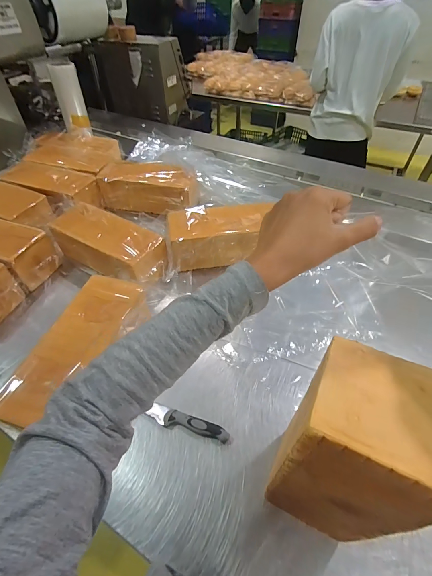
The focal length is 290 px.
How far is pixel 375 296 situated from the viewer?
796mm

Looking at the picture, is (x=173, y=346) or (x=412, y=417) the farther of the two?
(x=412, y=417)

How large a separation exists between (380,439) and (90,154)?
4.435ft

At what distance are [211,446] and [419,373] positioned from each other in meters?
0.414

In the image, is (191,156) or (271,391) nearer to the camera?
(271,391)

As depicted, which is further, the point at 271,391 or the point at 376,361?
the point at 271,391

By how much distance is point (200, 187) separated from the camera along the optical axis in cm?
112.3

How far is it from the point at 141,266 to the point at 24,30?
1.037m

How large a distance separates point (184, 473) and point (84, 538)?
0.400 metres

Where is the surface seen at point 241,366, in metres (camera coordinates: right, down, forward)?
(0.060, 0.188, 0.696)

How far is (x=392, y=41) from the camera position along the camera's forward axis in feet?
4.507

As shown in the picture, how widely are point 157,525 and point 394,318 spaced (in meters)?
0.701

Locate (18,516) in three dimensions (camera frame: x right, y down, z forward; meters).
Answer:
(-0.122, 0.142, 0.180)

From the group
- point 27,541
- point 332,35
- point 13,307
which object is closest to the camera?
point 27,541

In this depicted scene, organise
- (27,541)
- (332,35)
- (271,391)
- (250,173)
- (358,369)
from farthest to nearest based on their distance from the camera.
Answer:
1. (332,35)
2. (250,173)
3. (271,391)
4. (358,369)
5. (27,541)

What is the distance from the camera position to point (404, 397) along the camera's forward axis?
11.73 inches

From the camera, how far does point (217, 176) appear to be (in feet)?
3.822

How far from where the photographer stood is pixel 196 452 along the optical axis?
57.0 cm

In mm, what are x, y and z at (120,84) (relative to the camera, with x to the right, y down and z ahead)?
(-535, -1144, 1627)

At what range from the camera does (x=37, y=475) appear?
197 millimetres

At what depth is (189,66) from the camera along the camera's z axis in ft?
7.779

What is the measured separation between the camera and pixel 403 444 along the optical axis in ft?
0.861

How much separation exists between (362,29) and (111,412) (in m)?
1.892
